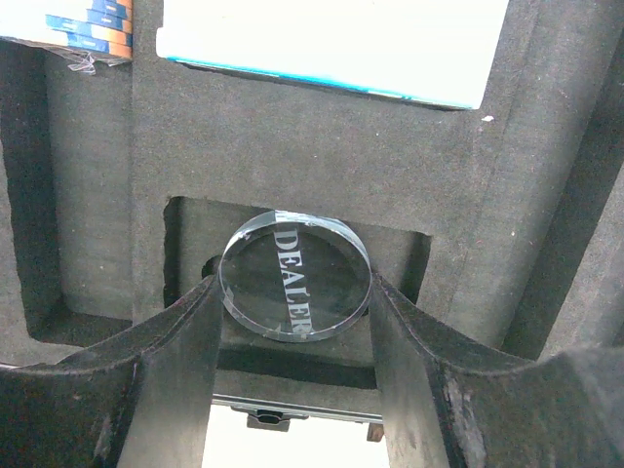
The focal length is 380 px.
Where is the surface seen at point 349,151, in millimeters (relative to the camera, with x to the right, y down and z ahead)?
(11, -27, 121)

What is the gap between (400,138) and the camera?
119 millimetres

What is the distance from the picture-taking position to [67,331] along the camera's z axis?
15.3cm

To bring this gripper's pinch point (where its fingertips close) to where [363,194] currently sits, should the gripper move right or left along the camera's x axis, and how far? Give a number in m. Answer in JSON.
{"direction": "right", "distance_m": 0.022}

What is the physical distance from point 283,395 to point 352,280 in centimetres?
5.7

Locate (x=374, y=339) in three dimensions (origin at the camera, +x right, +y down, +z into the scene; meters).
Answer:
(0.020, 0.035, 0.129)

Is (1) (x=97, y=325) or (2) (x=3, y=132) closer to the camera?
(2) (x=3, y=132)

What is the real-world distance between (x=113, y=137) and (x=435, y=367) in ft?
0.44

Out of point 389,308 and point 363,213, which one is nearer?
point 389,308

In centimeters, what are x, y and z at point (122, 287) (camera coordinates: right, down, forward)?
(-8.2, 2.1, 16.1)

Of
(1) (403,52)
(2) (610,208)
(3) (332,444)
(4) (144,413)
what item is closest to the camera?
(4) (144,413)

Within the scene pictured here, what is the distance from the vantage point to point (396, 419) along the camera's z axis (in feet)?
0.32

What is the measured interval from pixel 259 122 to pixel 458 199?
0.226 ft

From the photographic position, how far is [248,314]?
5.67 inches

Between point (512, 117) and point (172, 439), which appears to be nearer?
point (172, 439)

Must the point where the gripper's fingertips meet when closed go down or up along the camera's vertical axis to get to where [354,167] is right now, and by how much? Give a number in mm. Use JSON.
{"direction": "up", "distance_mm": 42}

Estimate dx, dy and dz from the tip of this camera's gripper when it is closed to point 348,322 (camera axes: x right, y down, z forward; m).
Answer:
(0.019, 0.013, -0.004)

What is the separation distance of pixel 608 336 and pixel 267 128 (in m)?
0.18

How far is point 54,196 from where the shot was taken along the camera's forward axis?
0.14m

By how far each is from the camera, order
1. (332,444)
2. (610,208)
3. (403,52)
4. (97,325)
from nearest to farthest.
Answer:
(403,52)
(610,208)
(97,325)
(332,444)

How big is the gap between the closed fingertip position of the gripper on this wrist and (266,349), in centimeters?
3.3

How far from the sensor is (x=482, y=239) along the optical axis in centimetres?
15.3

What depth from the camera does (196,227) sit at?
0.14 m

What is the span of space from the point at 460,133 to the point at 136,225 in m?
0.11

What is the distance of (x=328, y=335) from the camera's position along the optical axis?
0.486 ft

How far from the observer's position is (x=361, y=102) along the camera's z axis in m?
0.12

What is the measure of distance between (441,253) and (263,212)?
0.211 feet
